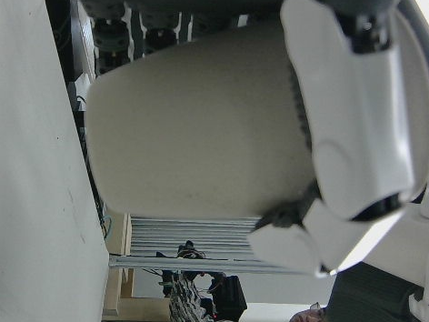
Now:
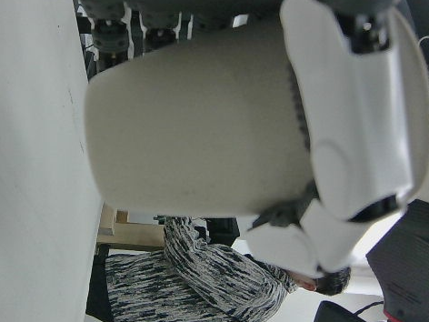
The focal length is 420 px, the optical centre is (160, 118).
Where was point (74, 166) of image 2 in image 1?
[75, 262]
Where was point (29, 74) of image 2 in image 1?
[30, 197]
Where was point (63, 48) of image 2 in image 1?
[62, 156]
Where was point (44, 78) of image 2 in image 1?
[44, 194]
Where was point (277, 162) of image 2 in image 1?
moved
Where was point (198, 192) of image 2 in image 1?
moved
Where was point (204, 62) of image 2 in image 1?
moved
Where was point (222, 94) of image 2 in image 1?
moved
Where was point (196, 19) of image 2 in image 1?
on the gripper
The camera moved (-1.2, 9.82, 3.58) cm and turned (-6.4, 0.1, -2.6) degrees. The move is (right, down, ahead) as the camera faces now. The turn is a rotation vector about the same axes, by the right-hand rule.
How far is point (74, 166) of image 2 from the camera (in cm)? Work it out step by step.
Match in image 1: (75, 262)
Lens distortion: small
Without the rotation = (75, 262) rotated by (6.4, -0.1, 2.6) degrees = (72, 208)
Parallax in y = 208 - 166 = 42 px
Pixels from centre = 208 - 118 = 90 px
Depth = (focal length * move down - pixels from centre * move ahead) / parallax = (420 * 9.82 - 90 * 3.58) / 42 = (4124.4 - 322.2) / 42 = 3802.2 / 42 = 90.5 cm
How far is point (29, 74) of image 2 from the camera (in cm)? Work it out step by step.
Match in image 1: (30, 197)
Lens distortion: small
Without the rotation = (30, 197) rotated by (6.4, -0.1, 2.6) degrees = (29, 143)
Parallax in y = 143 - 74 = 69 px
Pixels from centre = 143 - 118 = 25 px
Depth = (focal length * move down - pixels from centre * move ahead) / parallax = (420 * 9.82 - 25 * 3.58) / 69 = (4124.4 - 89.5) / 69 = 4034.9 / 69 = 58.5 cm
